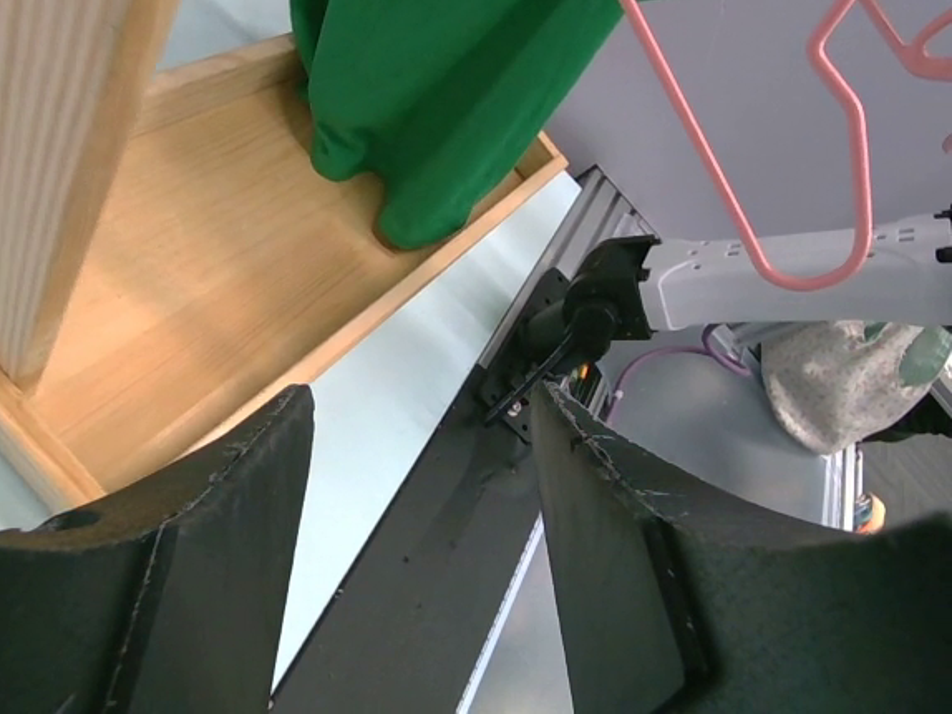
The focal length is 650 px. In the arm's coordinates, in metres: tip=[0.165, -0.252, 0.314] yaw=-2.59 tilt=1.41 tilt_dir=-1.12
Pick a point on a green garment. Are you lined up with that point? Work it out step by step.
Green garment: pixel (448, 32)
Going straight down, the gripper lands at: (140, 563)
Error right in the picture ≈ 0.096 m
Error up in the picture ≈ 0.324 m
Picture right, in the arm's axes = (cos(yaw), sin(yaw)) = (cos(-2.59), sin(-2.59)) = (-0.852, -0.524)
Picture up, in the arm's axes = (-sin(yaw), cos(yaw)) = (0.524, -0.852)
Move = error right · picture right + error up · picture up = 0.096 · (-0.852, -0.524) + 0.324 · (0.524, -0.852) = (0.088, -0.326) m
New position = tip + move = (0.165, -0.252) + (0.088, -0.326) = (0.253, -0.578) m
Distance to move = √(0.088² + (-0.326)²) = 0.338 m
Lined up (within 0.02 m)? 0.338 ≥ 0.02, so no
